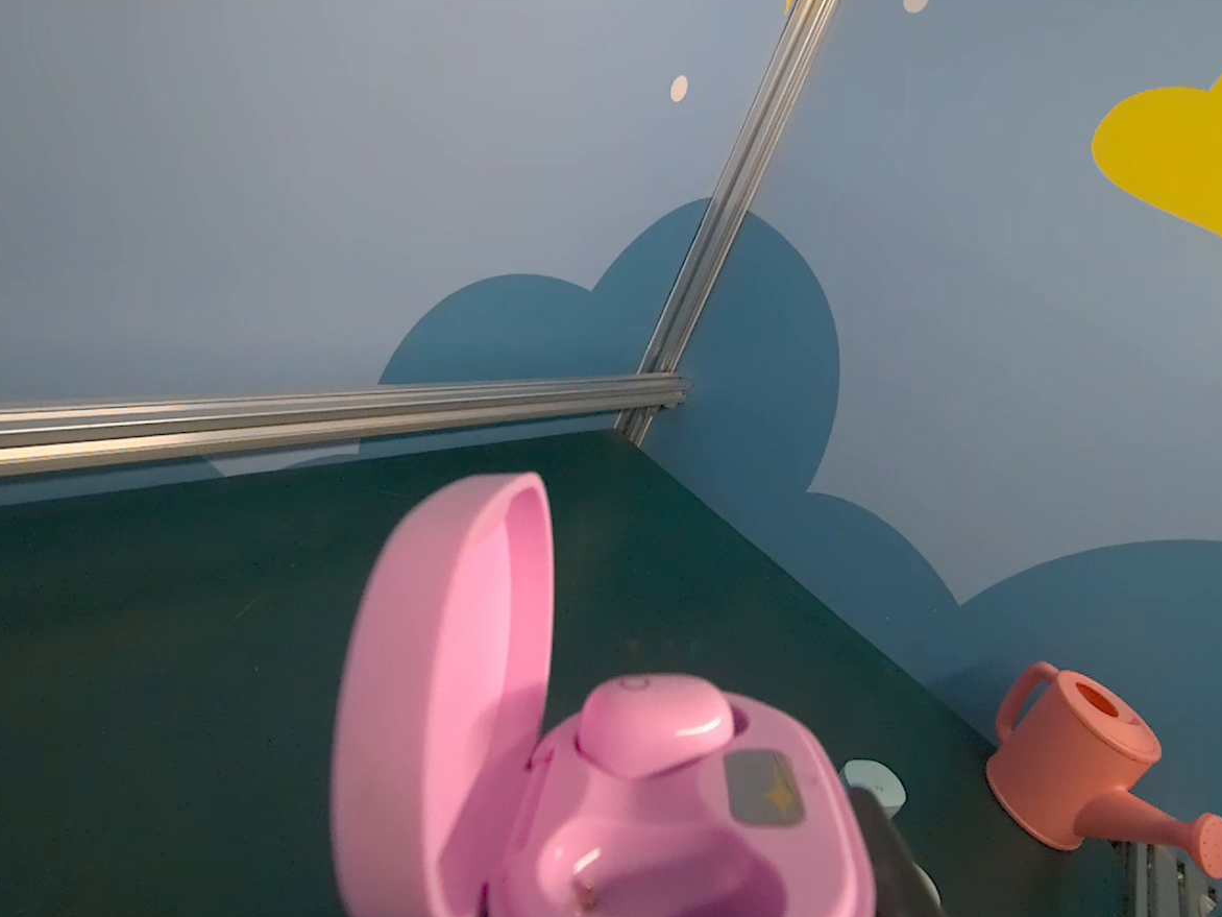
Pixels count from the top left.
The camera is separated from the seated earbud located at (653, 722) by 90 millimetres.
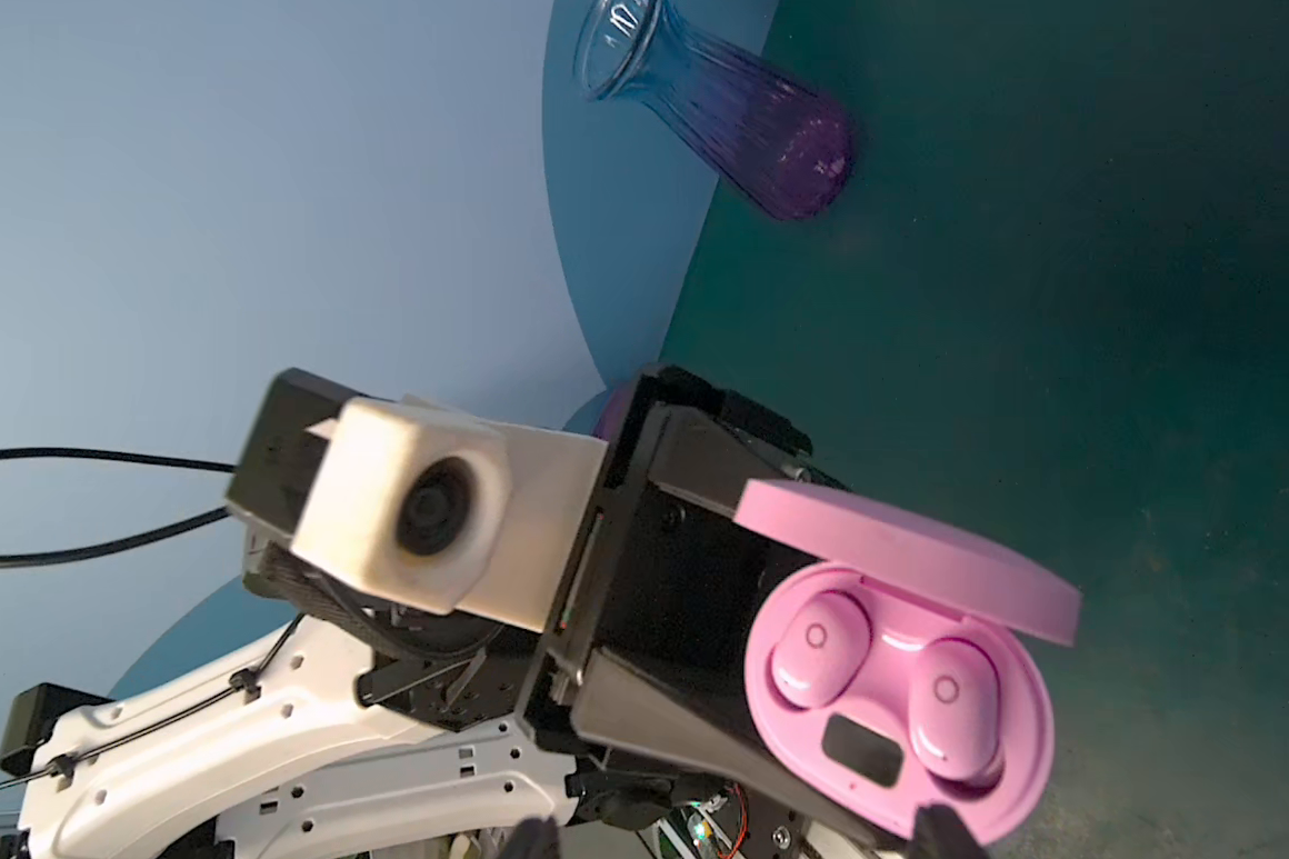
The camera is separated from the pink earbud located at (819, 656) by 137 millimetres.
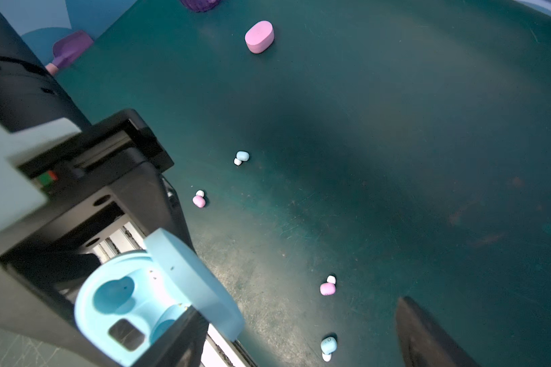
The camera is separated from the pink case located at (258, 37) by 435 millimetres.
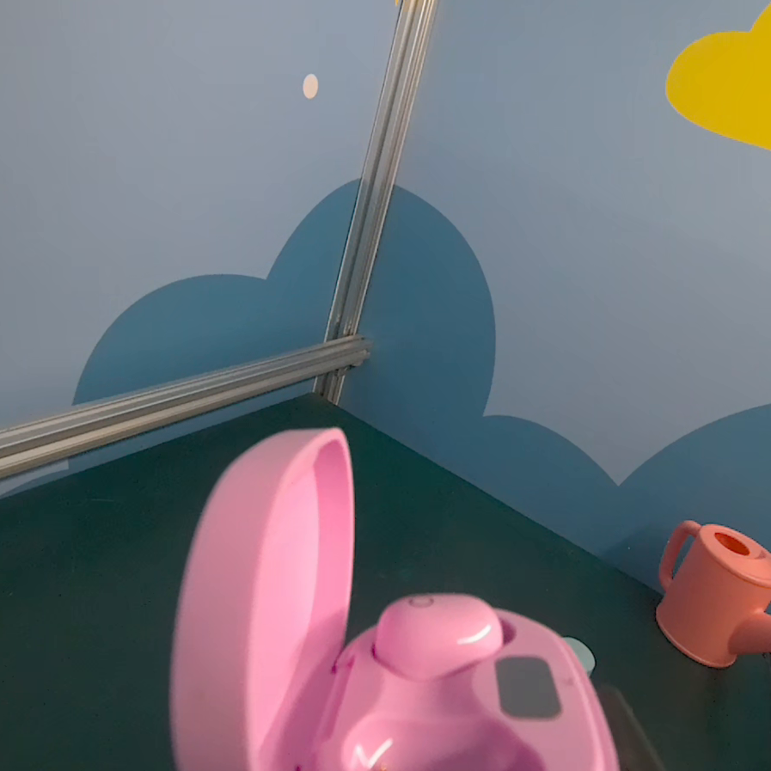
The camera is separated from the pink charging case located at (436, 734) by 75 millimetres.
